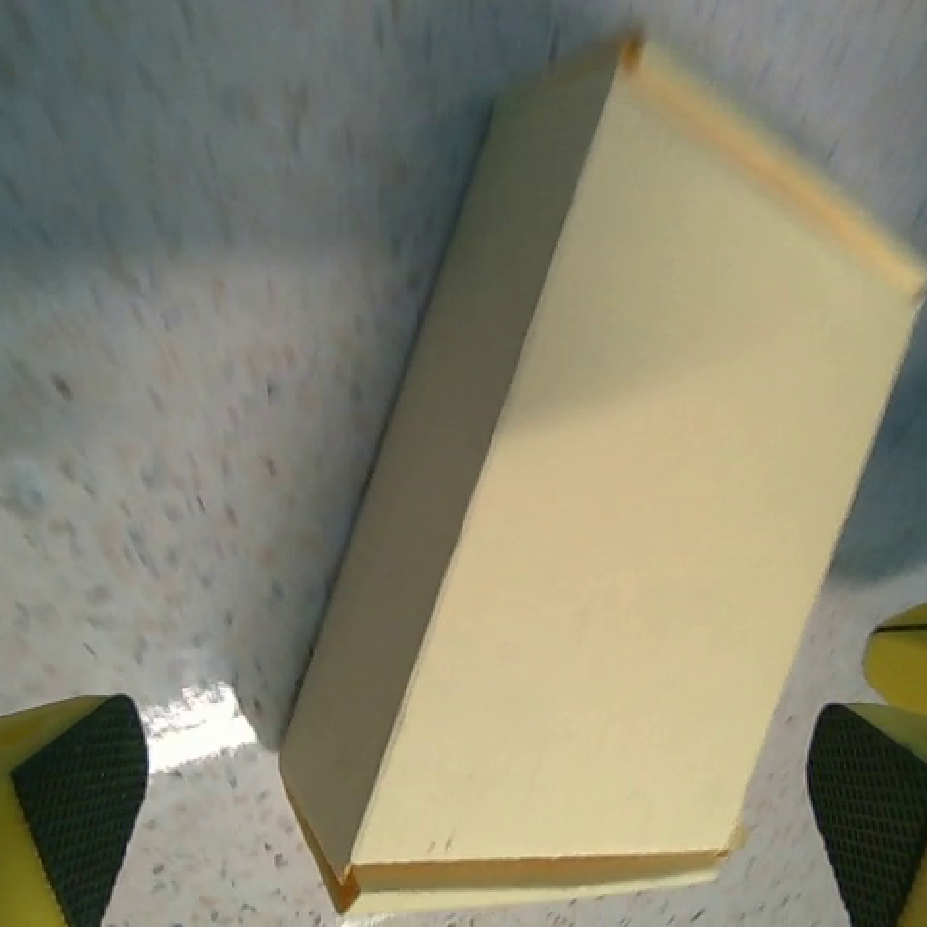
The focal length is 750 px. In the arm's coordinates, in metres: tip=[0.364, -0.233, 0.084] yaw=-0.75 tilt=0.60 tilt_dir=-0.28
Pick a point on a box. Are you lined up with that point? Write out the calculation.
Box: at (655, 358)
Spot straight below the gripper: (292, 562)
Error right in the picture ≈ 0.057 m
Error up in the picture ≈ 0.042 m
Picture right, in the arm's axes = (cos(yaw), sin(yaw)) = (cos(-0.75), sin(-0.75)) = (0.732, -0.682)
Picture up, in the arm's axes = (-sin(yaw), cos(yaw)) = (0.682, 0.732)
Move = error right × picture right + error up × picture up = 0.057 × (0.732, -0.682) + 0.042 × (0.682, 0.732) = (0.070, -0.008) m
Target = tip + move = (0.364, -0.233) + (0.070, -0.008) = (0.434, -0.241) m
Distance to move = √(0.070² + (-0.008)²) = 0.070 m
Lined up (within 0.02 m)? 0.070 ≥ 0.02, so no
